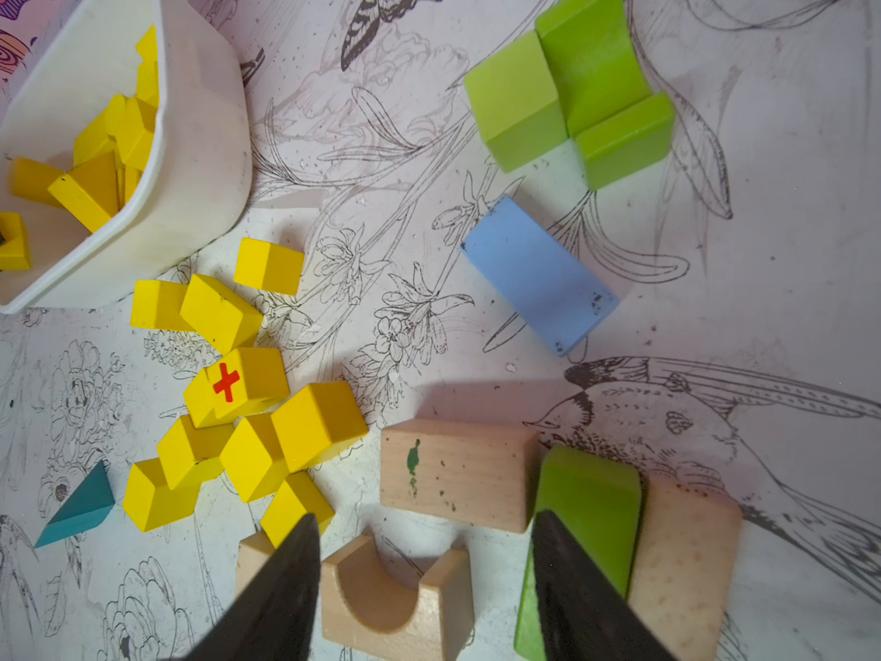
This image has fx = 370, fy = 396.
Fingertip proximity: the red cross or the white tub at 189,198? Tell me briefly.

The red cross — that one's closer.

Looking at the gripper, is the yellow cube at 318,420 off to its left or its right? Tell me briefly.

That's left.

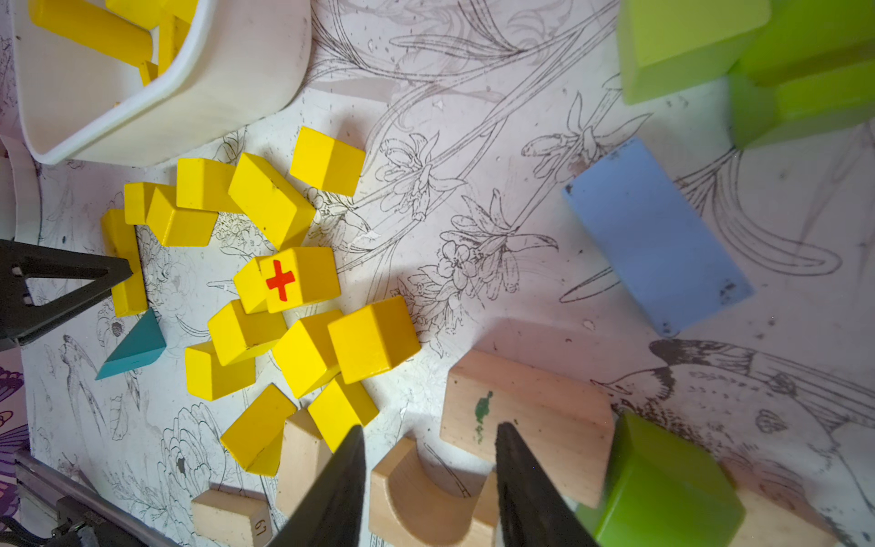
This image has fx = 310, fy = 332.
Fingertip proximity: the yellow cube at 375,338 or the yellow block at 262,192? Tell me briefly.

The yellow cube — that one's closer.

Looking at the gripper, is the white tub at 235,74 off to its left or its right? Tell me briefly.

That's left.

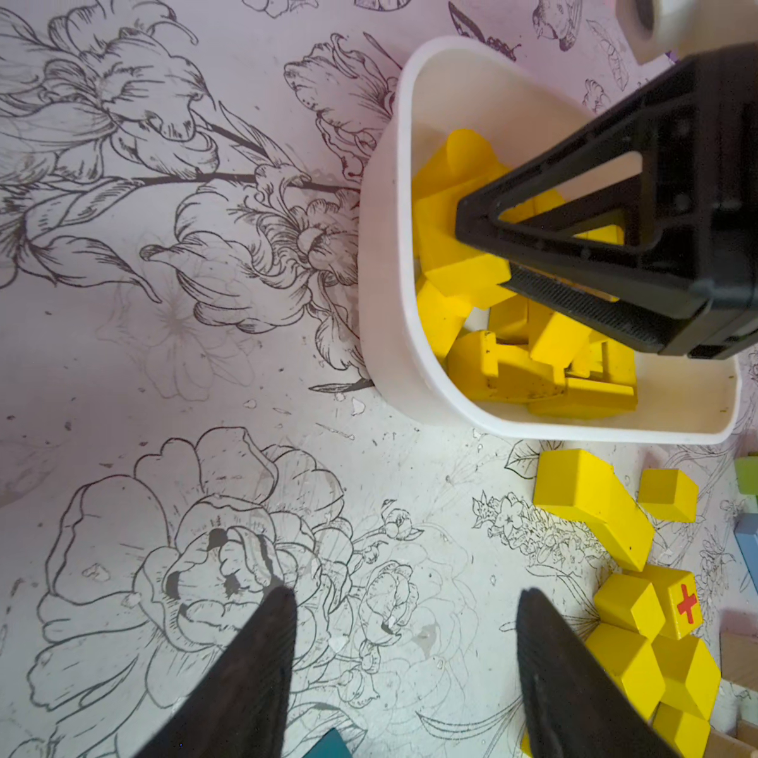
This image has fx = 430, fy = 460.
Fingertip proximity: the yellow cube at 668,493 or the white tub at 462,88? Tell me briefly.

The white tub — that one's closer.

